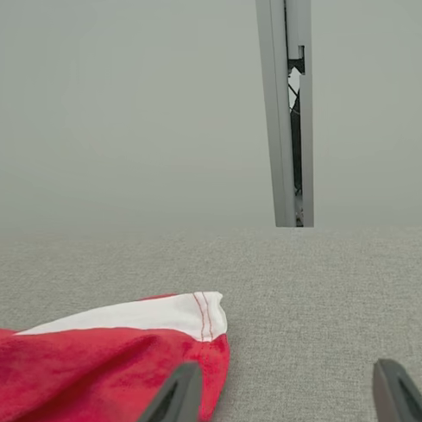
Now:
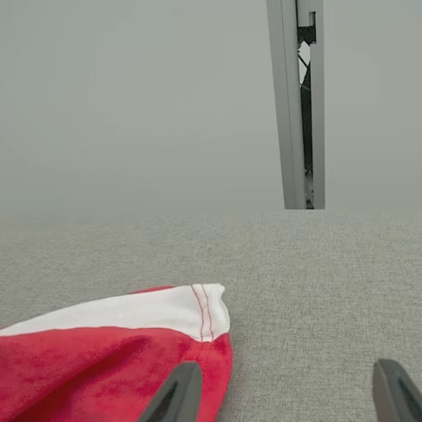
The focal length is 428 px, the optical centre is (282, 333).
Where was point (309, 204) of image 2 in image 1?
[299, 221]
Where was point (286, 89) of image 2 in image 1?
[276, 112]
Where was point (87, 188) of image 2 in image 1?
[87, 205]
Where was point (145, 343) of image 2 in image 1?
[154, 342]
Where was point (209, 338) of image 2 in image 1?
[209, 338]
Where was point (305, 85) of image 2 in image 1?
[295, 109]
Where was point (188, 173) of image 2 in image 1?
[184, 191]
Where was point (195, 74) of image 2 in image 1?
[191, 100]
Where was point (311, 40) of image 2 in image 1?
[300, 70]
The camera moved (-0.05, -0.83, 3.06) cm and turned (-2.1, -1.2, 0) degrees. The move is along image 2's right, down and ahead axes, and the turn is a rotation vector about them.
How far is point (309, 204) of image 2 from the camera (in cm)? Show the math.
Match in image 1: (299, 221)
Lens distortion: small
Without the rotation = (299, 221) rotated by (2.1, 1.2, 0) degrees = (308, 204)
Parallax in x = 308 − 309 = -1 px, too small to triangulate
Depth by eye ≈ 69.4 cm
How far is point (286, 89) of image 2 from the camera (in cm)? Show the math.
Match in image 1: (276, 112)
Lens distortion: small
Without the rotation = (276, 112) rotated by (2.1, 1.2, 0) degrees = (285, 92)
Parallax in y = 92 − 89 = 3 px, too small to triangulate
Depth by eye ≈ 59.1 cm
